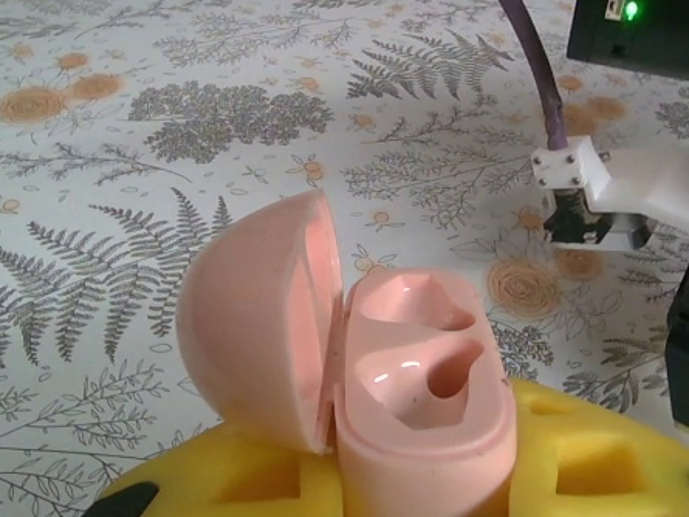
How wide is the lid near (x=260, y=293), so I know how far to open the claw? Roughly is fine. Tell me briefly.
A gripper closing on the lid near (x=260, y=293) needs an opening of about 19 mm.
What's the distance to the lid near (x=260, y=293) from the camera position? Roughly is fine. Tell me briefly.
The lid near (x=260, y=293) sits 65 mm from the camera.
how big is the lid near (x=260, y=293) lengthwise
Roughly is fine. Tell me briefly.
At its longest, the lid near (x=260, y=293) measures roughly 28 mm.
